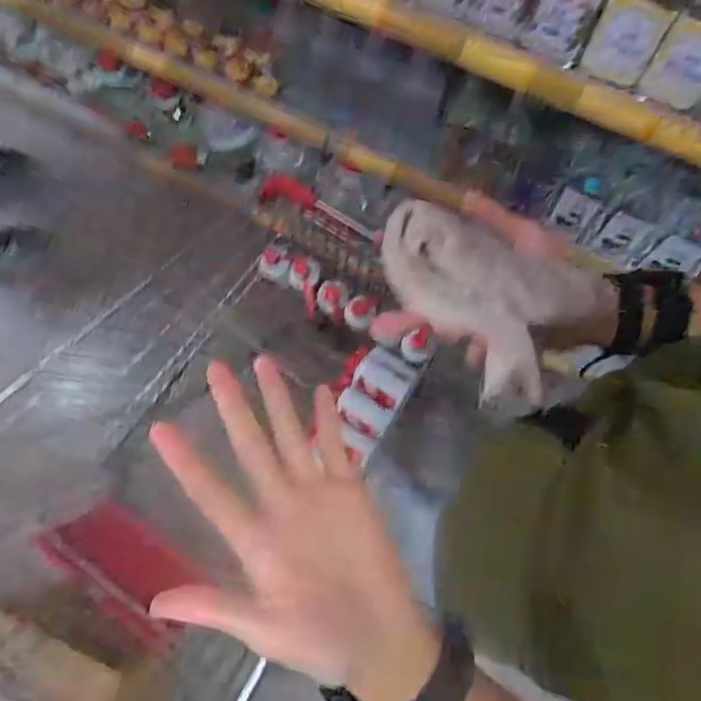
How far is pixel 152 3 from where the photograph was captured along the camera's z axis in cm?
100.7

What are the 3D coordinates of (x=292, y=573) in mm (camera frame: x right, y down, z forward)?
(-30, 115, 314)

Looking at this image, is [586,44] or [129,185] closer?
[586,44]

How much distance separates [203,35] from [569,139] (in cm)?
66.6

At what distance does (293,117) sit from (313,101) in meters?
0.068

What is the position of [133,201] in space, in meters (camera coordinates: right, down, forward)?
(-0.661, -0.459, 1.778)

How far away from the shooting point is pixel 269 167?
1.399 m

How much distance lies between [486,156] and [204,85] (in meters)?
0.562

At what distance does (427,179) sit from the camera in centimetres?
106.0

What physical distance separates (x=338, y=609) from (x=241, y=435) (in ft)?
0.351

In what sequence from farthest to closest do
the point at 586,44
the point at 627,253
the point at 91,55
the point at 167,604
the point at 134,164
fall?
1. the point at 134,164
2. the point at 91,55
3. the point at 627,253
4. the point at 586,44
5. the point at 167,604

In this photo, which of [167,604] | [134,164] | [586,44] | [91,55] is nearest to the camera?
[167,604]

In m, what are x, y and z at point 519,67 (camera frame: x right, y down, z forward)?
(0.200, -0.335, 0.673)

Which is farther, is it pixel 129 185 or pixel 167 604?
pixel 129 185

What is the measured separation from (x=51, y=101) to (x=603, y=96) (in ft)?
4.623

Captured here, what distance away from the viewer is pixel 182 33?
1.042 meters

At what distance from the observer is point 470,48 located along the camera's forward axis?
0.675 meters

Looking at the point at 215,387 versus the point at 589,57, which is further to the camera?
the point at 589,57

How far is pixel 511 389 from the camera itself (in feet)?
1.293

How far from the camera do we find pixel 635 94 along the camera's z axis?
62.6 cm

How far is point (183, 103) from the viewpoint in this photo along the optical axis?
53.16 inches

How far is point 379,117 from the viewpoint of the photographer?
0.975m

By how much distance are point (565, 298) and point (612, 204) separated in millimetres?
550
